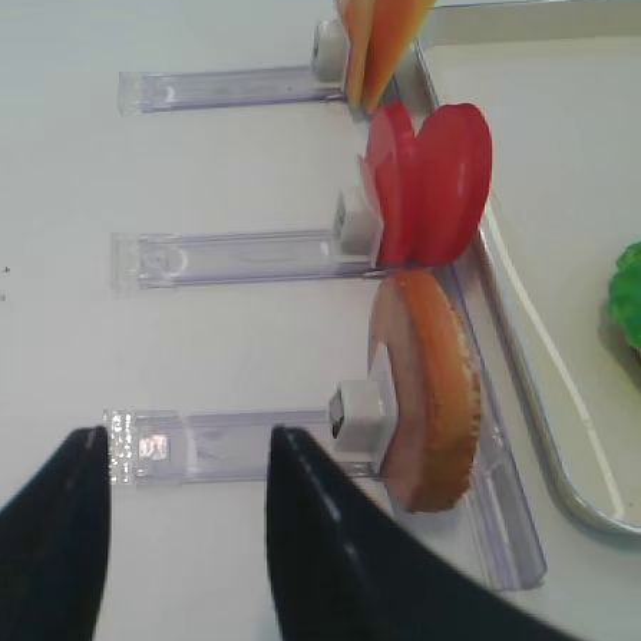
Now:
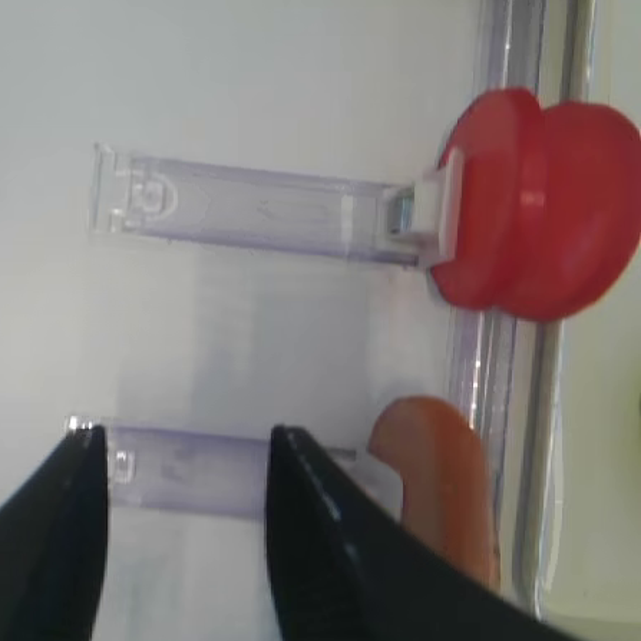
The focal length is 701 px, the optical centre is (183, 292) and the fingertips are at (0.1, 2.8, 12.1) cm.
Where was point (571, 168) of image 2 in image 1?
[440, 140]
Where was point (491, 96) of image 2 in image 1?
[377, 123]
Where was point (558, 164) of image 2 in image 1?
[434, 145]
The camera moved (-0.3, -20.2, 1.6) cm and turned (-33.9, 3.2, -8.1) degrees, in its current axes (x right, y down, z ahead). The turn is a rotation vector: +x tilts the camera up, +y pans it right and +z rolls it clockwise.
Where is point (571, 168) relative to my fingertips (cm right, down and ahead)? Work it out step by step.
Match in image 1: (440, 140)
Lens distortion: small
Corrected for the turn = (440, 140) rotated by (33.9, -3.2, 8.1) degrees = (544, -363)
Shift in y = -363 - 168 = -531 px
Pixels from centre = -363 - 292 = -655 px
Depth = (focal length * move down - pixels from centre * move ahead) / shift = (701 * (-20.2) - (-655) * 1.6) / (-531) = (-14160.2 - (-1048)) / (-531) = -13112.2 / (-531) = 24.7 cm
Right of the camera ~ 13.5 cm
Down from the camera ~ -4.4 cm
Offset = (right, down, depth) - fingertips = (13.5, -4.4, 24.7) - (0.1, 2.8, 12.1) = (13.4, -7.2, 12.6) cm
Between the fingers? no
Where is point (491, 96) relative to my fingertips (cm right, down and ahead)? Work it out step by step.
Match in image 1: (377, 123)
Lens distortion: small
Corrected for the turn = (377, 123) rotated by (33.9, -3.2, 8.1) degrees = (472, -412)
Shift in y = -412 - 96 = -508 px
Pixels from centre = -412 - 292 = -704 px
Depth = (focal length * move down - pixels from centre * move ahead) / shift = (701 * (-20.2) - (-704) * 1.6) / (-508) = (-14160.2 - (-1126.4)) / (-508) = -13033.8 / (-508) = 25.7 cm
Right of the camera ~ 11.2 cm
Down from the camera ~ -7.1 cm
Offset = (right, down, depth) - fingertips = (11.2, -7.1, 25.7) - (0.1, 2.8, 12.1) = (11.1, -9.9, 13.6) cm
Between the fingers? no
